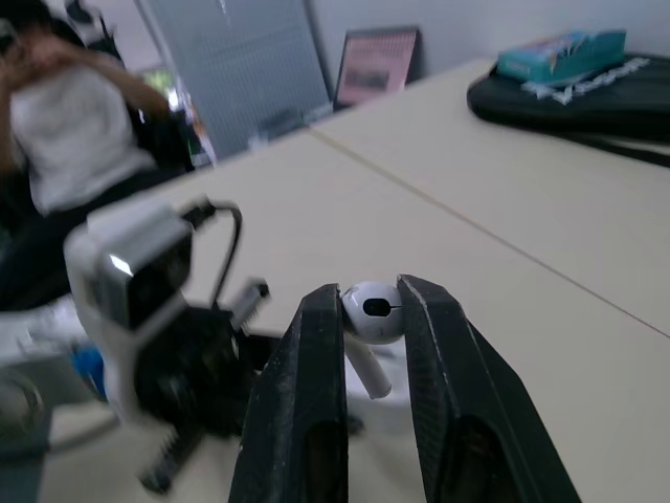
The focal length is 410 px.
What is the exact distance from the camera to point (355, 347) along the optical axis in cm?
11.6

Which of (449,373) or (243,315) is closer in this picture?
(449,373)

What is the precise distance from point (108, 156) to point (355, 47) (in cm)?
79.1

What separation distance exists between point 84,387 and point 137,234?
0.123 metres

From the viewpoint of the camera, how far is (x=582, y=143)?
48.0 centimetres

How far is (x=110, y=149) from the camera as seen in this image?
1.186 m

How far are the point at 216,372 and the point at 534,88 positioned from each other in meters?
0.558

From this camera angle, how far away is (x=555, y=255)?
33.8cm

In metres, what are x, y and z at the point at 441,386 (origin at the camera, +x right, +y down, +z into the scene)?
(0.017, 0.021, 0.065)

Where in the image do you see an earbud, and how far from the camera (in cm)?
[372, 306], 9.7 cm

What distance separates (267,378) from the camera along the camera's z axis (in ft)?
0.222

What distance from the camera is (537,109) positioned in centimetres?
51.7

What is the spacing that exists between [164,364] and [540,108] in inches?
20.70

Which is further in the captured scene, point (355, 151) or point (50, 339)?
point (355, 151)

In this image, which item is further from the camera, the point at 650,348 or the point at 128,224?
the point at 650,348

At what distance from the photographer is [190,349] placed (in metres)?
0.189

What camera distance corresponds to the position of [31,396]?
0.238 meters

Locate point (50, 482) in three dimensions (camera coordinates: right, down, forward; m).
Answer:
(-0.193, 0.154, 0.272)
